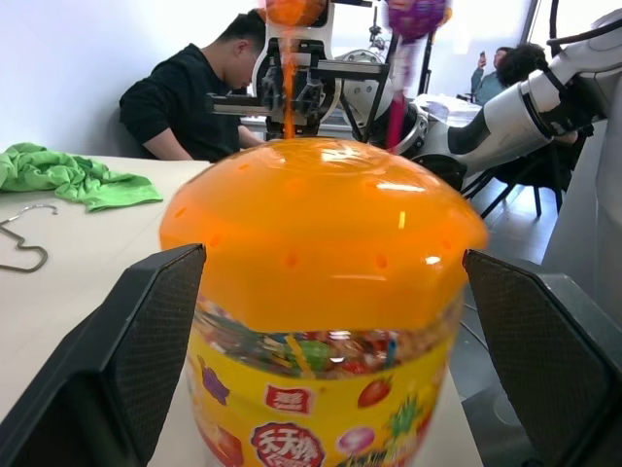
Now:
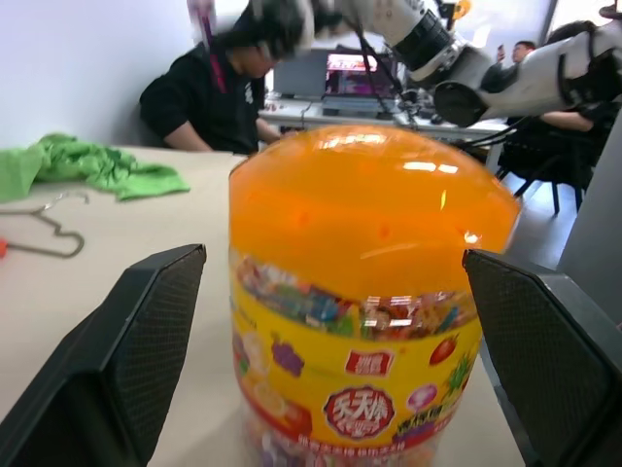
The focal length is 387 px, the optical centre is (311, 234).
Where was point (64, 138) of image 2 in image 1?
[33, 147]
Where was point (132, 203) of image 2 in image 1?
[102, 215]
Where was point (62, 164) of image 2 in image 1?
[30, 175]
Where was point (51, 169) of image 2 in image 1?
[18, 180]
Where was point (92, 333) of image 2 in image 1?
on the gripper
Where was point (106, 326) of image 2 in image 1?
on the gripper
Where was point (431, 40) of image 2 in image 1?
moved
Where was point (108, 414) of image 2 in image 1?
on the gripper
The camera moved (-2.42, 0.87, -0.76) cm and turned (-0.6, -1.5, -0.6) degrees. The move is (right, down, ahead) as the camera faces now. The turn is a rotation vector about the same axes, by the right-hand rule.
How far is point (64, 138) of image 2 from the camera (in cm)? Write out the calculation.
In image 1: (33, 147)
Lens distortion: small
With the camera's turn undone = (33, 147) rotated by (0.6, 1.5, 0.6) degrees = (48, 142)
Parallax in x = 48 - 64 = -16 px
Pixels from centre = 48 - 311 = -263 px
Depth = (focal length * move right - pixels from centre * move ahead) / parallax = (387 * (-2.42) - (-263) * (-0.76)) / (-16) = (-936.54 - 199.88) / (-16) = -1136.42 / (-16) = 71.0 cm
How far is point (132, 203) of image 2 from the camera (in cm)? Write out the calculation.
In image 1: (102, 215)
Lens distortion: small
With the camera's turn undone = (102, 215) rotated by (0.6, 1.5, 0.6) degrees = (115, 209)
Parallax in x = 115 - 132 = -17 px
Pixels from centre = 115 - 311 = -196 px
Depth = (focal length * move right - pixels from centre * move ahead) / parallax = (387 * (-2.42) - (-196) * (-0.76)) / (-17) = (-936.54 - 148.96) / (-17) = -1085.5 / (-17) = 63.9 cm
